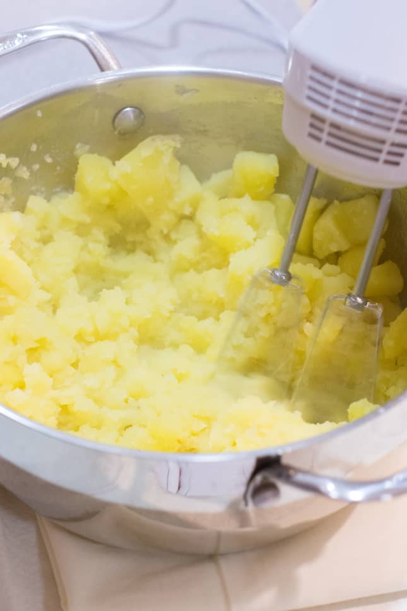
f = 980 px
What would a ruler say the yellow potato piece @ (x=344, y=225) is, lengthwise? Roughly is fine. approx. 43 mm
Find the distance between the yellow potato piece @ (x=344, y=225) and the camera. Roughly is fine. approx. 529 mm
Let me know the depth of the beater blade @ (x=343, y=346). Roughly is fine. approx. 502 mm
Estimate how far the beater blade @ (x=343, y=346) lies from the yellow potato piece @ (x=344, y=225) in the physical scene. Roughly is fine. approx. 69 mm
